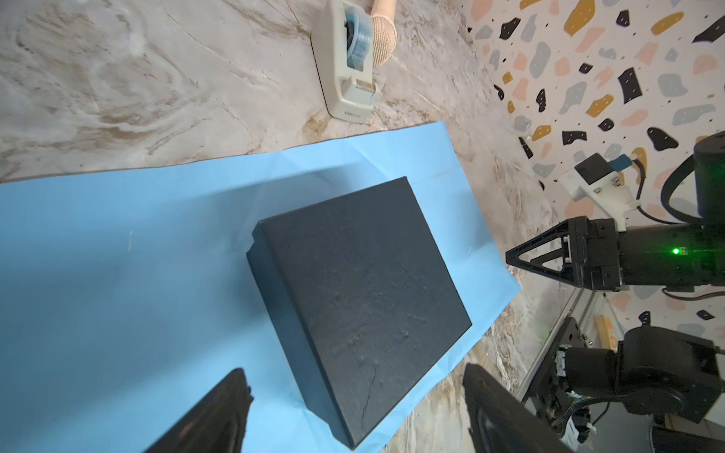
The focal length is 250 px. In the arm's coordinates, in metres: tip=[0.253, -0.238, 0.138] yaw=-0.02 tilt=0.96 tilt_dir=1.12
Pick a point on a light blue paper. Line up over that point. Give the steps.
Light blue paper: at (134, 313)
Spot straight below the gripper: (270, 366)
Offset right in the image ≈ -0.089 m
Offset up in the image ≈ 0.032 m
Image right, in the arm's axes = (cos(yaw), sin(yaw)) = (cos(-0.02), sin(-0.02)) = (1.000, -0.020)
Image up, in the arm's axes = (-sin(yaw), cos(yaw)) = (0.020, 1.000)
Move = offset right × image right + offset up × image up = -0.089 × (1.000, -0.020) + 0.032 × (0.020, 1.000) = (-0.088, 0.034) m
Goal = tip + move = (0.253, -0.238) + (-0.088, 0.034) = (0.165, -0.204) m
Length of the move = √((-0.088)² + 0.034²) = 0.094 m
Lined up already (within 0.02 m)? 0.094 ≥ 0.02, so no
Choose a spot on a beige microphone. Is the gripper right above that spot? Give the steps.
Beige microphone: at (386, 14)
Spot straight below the gripper: (270, 366)
Offset right in the image ≈ 0.093 m
Offset up in the image ≈ 0.405 m
Image right, in the arm's axes = (cos(yaw), sin(yaw)) = (cos(-0.02), sin(-0.02)) = (1.000, -0.020)
Image up, in the arm's axes = (-sin(yaw), cos(yaw)) = (0.020, 1.000)
Move = offset right × image right + offset up × image up = 0.093 × (1.000, -0.020) + 0.405 × (0.020, 1.000) = (0.101, 0.403) m
Goal = tip + move = (0.253, -0.238) + (0.101, 0.403) = (0.354, 0.165) m
Length of the move = √(0.101² + 0.403²) = 0.415 m
Lined up (within 0.02 m)? 0.415 ≥ 0.02, so no
